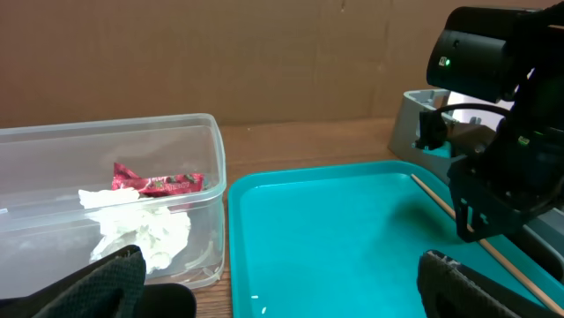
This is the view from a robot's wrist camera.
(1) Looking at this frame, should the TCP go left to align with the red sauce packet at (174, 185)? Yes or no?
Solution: Yes.
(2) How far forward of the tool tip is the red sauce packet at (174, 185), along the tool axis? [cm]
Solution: 21.9 cm.
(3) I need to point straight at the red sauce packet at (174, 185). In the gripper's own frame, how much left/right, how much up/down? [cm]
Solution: Left 12.7 cm; down 10.3 cm.
